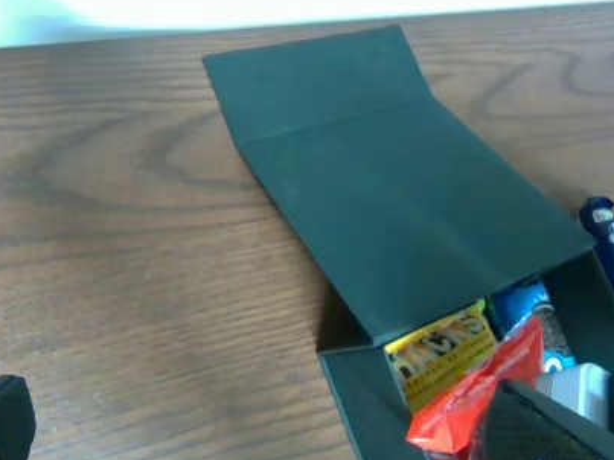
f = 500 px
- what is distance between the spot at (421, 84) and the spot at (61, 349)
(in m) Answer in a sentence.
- The distance from the spot at (421, 84) to the spot at (61, 349) is 0.370m.
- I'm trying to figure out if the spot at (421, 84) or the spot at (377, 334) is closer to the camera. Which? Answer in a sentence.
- From the camera's viewpoint, the closer of the spot at (421, 84) and the spot at (377, 334) is the spot at (377, 334).
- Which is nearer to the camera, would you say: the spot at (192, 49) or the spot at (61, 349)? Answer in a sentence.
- Between the spot at (192, 49) and the spot at (61, 349), the one more in the foreground is the spot at (61, 349).
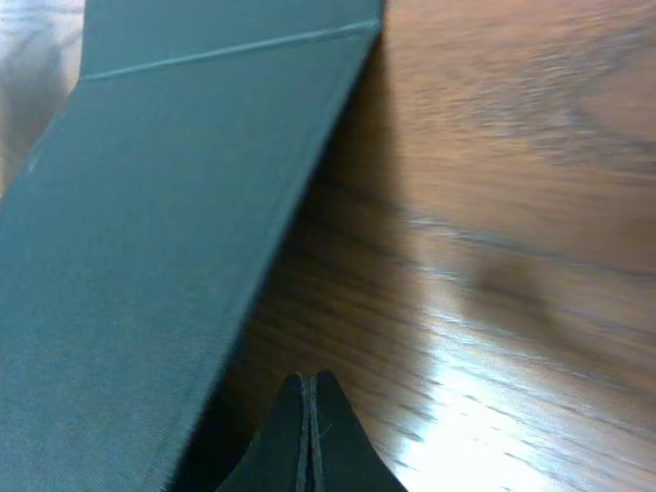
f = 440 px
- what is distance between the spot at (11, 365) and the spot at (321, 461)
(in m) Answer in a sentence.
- The distance from the spot at (11, 365) to the spot at (321, 461) is 0.134m.
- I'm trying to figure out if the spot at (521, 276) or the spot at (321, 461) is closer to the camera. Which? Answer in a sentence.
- From the camera's viewpoint, the closer of the spot at (521, 276) and the spot at (321, 461) is the spot at (321, 461).
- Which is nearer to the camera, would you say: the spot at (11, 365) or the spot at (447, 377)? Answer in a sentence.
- Between the spot at (11, 365) and the spot at (447, 377), the one more in the foreground is the spot at (447, 377).
